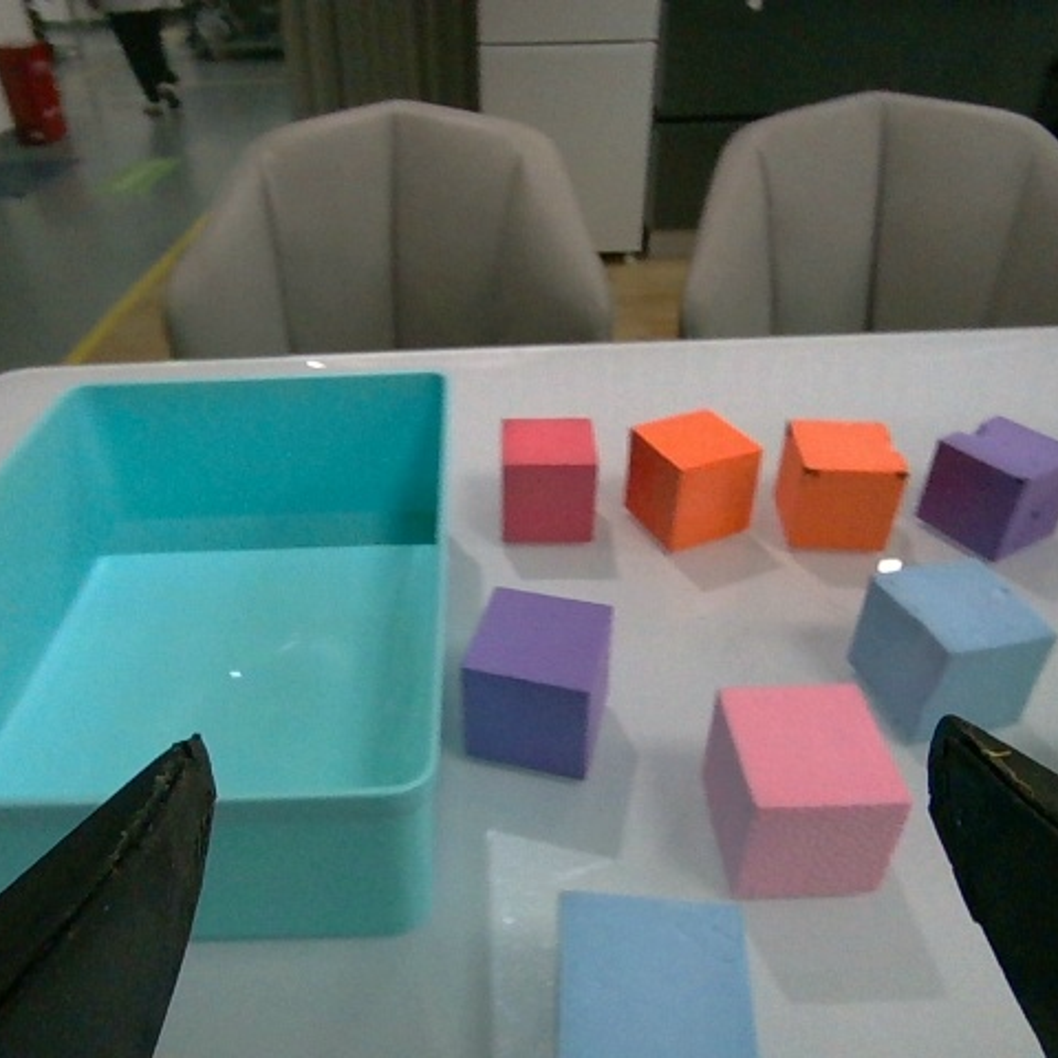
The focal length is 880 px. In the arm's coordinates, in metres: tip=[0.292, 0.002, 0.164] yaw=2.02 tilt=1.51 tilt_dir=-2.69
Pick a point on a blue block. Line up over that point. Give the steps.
Blue block: at (655, 981)
Where the gripper would land: below the picture
Error right in the picture ≈ 0.053 m
Error up in the picture ≈ 0.078 m
Picture right, in the arm's axes = (cos(yaw), sin(yaw)) = (cos(2.02), sin(2.02)) = (-0.434, 0.901)
Picture up, in the arm's axes = (-sin(yaw), cos(yaw)) = (-0.901, -0.434)
Move = error right × picture right + error up × picture up = 0.053 × (-0.434, 0.901) + 0.078 × (-0.901, -0.434) = (-0.093, 0.014) m
New position = tip + move = (0.292, 0.002) + (-0.093, 0.014) = (0.199, 0.016) m
Length of the move = √((-0.093)² + 0.014²) = 0.094 m
Lined up before the move (within 0.02 m)? 0.094 ≥ 0.02, so no
